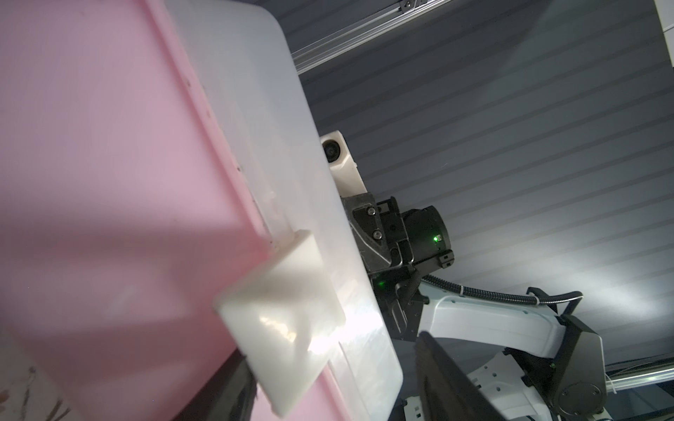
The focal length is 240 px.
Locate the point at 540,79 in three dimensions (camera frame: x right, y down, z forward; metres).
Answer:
(0.496, -0.300, 0.577)

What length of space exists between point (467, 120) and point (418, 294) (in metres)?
0.501

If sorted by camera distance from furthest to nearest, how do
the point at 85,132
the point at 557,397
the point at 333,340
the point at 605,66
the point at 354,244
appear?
the point at 605,66, the point at 557,397, the point at 354,244, the point at 333,340, the point at 85,132

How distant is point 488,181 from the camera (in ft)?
2.041

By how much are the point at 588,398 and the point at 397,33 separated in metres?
0.739

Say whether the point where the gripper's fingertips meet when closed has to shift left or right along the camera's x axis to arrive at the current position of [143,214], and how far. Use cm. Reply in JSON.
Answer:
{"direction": "left", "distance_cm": 6.3}

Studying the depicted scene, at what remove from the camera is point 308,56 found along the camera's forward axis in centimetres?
63.9

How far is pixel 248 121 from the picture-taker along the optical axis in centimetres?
9.6

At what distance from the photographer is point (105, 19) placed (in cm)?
7.1

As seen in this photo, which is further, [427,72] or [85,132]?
[427,72]

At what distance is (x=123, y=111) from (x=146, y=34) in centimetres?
2.5

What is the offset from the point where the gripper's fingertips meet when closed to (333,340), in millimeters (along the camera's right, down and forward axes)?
(-1, 2, 9)

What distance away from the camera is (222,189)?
90 mm

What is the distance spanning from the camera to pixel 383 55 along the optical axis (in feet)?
2.051

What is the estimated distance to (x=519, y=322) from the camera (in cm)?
29.8

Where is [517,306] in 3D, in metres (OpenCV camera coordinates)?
(0.236, 0.118, 0.309)

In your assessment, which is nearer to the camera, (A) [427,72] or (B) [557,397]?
(B) [557,397]

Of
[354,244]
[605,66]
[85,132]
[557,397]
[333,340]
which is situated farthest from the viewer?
[605,66]

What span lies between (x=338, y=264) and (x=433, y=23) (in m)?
0.706

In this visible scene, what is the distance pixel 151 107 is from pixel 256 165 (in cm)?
3.7

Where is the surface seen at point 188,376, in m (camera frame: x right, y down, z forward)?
(-0.059, 0.061, 0.093)

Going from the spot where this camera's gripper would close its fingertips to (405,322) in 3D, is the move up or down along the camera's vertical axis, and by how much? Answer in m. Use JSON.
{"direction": "down", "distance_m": 0.077}

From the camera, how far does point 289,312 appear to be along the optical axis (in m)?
0.087

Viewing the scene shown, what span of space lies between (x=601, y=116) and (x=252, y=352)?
0.864m

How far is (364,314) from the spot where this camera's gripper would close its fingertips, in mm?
60

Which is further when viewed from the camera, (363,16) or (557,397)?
(363,16)

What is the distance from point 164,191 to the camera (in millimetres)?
80
